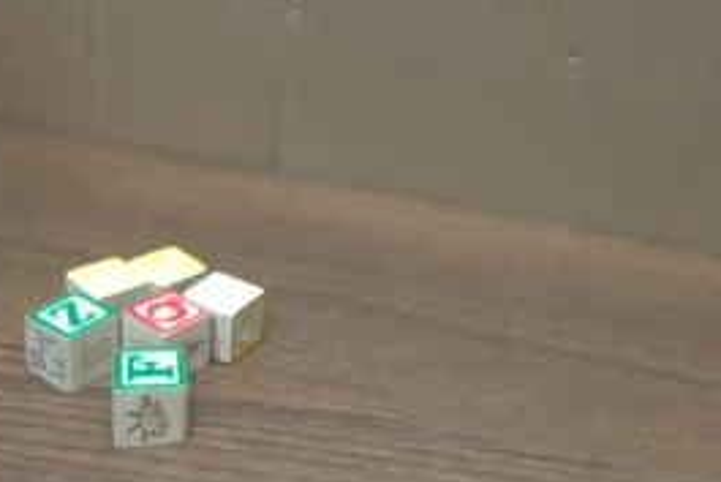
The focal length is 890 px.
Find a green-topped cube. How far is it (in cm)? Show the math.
Pixel: (151, 393)
Edges: (151, 349), (151, 445)
Span in the image = 445 - 349 = 96 px
Real span ≈ 4.0 cm
Depth = focal length · real span / span in the image = 890 · 4.0 / 96 = 37.1 cm
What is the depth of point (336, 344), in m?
0.472
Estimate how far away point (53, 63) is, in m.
0.670
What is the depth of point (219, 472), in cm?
37.2
